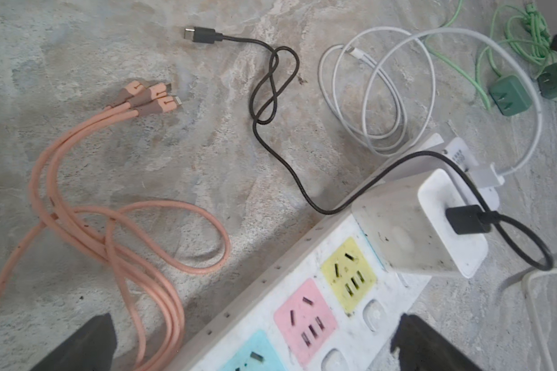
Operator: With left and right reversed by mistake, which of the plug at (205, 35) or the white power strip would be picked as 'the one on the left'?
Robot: the white power strip
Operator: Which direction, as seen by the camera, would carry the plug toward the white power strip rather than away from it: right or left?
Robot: right
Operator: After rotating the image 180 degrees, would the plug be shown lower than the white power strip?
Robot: yes
